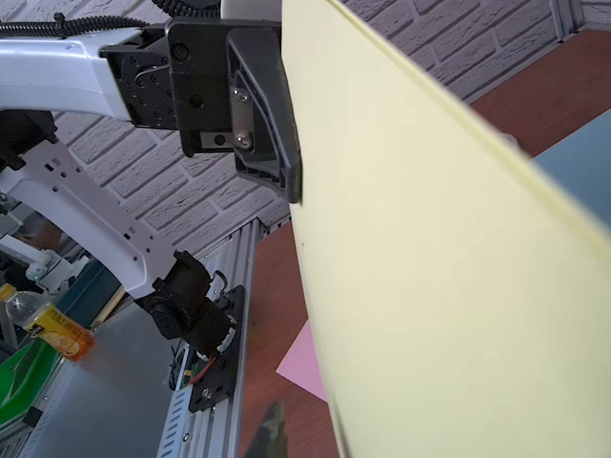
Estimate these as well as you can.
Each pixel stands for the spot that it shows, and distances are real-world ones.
So how far is the point at column 534, row 121 from the point at column 74, row 38? Reply in plain English.
=> A string stretched from the point at column 534, row 121 to the point at column 74, row 38 would measure 54.2 cm.
So how far is the point at column 165, row 298 from the point at column 49, row 365? Reply in plain English.
=> A string stretched from the point at column 165, row 298 to the point at column 49, row 365 would measure 66.7 cm.
So how far is the point at column 159, row 369 from the point at column 544, row 139? Reply in plain English.
=> A string stretched from the point at column 159, row 369 to the point at column 544, row 139 would measure 66.6 cm.
